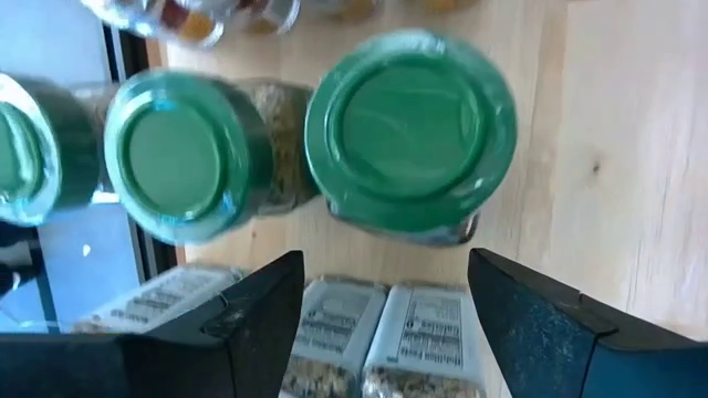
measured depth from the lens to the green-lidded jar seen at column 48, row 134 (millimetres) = 99
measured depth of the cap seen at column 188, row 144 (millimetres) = 87
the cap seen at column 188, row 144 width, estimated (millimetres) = 43
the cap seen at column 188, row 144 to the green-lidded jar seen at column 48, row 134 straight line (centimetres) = 4.7
